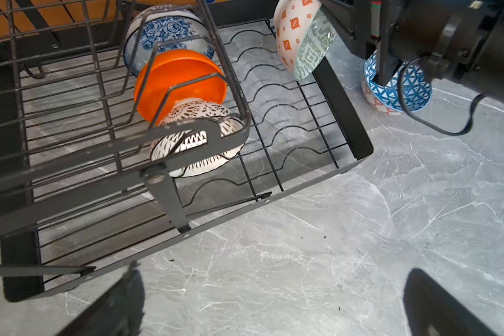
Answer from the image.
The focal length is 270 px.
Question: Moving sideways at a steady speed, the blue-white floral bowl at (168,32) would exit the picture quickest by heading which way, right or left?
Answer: Left.

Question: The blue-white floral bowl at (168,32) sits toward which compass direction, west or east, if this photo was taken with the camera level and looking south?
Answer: East.

